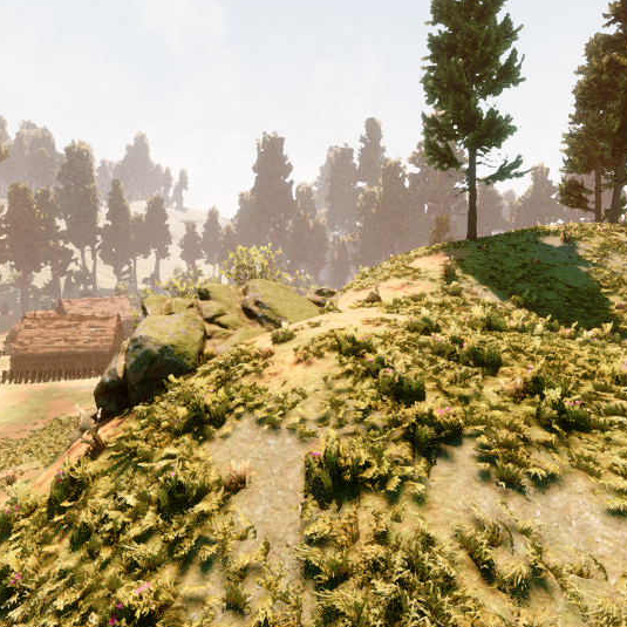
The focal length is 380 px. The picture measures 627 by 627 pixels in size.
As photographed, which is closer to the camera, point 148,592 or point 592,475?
point 148,592

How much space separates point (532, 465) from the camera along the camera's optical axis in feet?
14.0

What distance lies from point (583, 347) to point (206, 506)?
7.73 m

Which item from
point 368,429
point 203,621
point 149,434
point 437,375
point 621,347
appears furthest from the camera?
point 621,347

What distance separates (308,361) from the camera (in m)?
6.88

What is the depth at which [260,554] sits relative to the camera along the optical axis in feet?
12.5

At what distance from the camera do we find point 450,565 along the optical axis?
11.3 feet

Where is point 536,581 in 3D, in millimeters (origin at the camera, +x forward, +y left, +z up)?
(3260, -1811, -2186)

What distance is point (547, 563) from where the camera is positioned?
3374 millimetres

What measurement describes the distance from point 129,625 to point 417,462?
3.24 m

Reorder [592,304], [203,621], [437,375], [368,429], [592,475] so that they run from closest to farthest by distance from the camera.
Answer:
[203,621]
[592,475]
[368,429]
[437,375]
[592,304]

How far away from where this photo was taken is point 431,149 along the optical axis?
19669 millimetres

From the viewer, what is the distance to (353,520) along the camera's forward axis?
3.93m

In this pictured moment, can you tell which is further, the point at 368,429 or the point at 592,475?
the point at 368,429

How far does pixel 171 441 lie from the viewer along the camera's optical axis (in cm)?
581

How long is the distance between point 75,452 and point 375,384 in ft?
20.0

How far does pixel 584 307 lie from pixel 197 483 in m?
13.3

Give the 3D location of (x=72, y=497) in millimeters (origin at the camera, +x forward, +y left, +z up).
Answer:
(5575, 3625, -2742)

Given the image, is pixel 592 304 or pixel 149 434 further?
pixel 592 304

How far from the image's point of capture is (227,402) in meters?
5.90

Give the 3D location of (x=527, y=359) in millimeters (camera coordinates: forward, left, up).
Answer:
(6417, -3528, -737)

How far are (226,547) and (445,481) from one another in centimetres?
241

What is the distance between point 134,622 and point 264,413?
271cm
